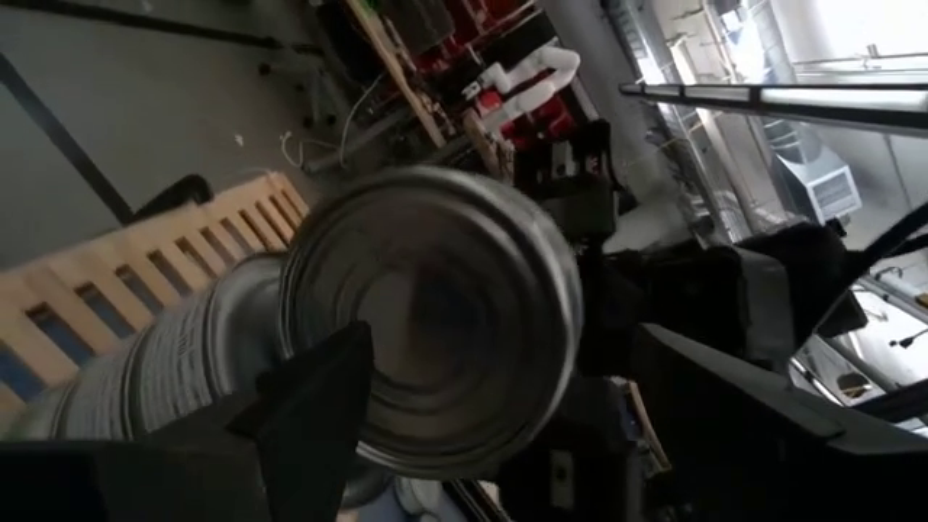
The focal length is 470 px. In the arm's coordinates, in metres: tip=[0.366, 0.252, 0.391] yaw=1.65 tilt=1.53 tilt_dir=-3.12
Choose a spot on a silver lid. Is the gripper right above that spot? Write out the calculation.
Silver lid: at (432, 255)
Going straight down, the gripper lands at: (510, 347)
Gap right in the image ≈ -0.026 m
Gap up in the image ≈ 0.011 m
Image right, in the arm's axes = (cos(yaw), sin(yaw)) = (cos(1.65), sin(1.65)) = (-0.079, 0.997)
Image up, in the arm's axes = (-sin(yaw), cos(yaw)) = (-0.997, -0.079)
Move = gap right × image right + gap up × image up = -0.026 × (-0.079, 0.997) + 0.011 × (-0.997, -0.079) = (-0.009, -0.027) m
Goal = tip + move = (0.366, 0.252) + (-0.009, -0.027) = (0.357, 0.225) m
Length of the move = √((-0.009)² + (-0.027)²) = 0.028 m
Lined up (within 0.02 m)? 0.028 ≥ 0.02, so no
